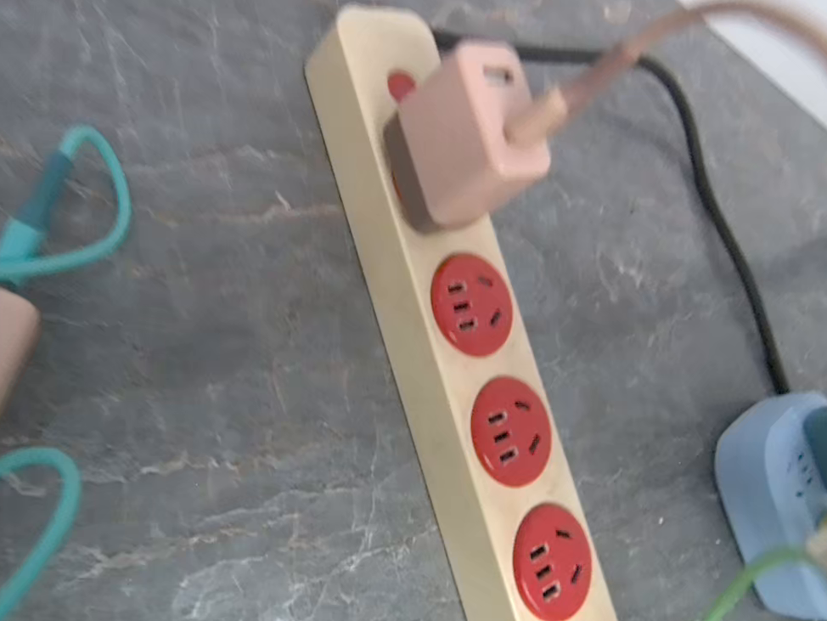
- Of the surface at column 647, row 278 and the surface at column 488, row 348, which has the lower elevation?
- the surface at column 647, row 278
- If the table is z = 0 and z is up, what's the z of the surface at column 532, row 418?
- 3.1 cm
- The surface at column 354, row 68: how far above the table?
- 2.8 cm
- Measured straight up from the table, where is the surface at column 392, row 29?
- 2.9 cm
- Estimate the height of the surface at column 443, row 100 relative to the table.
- 6.5 cm
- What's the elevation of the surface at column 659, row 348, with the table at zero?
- 0.0 cm
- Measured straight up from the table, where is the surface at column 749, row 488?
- 1.8 cm
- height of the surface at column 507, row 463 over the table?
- 3.1 cm
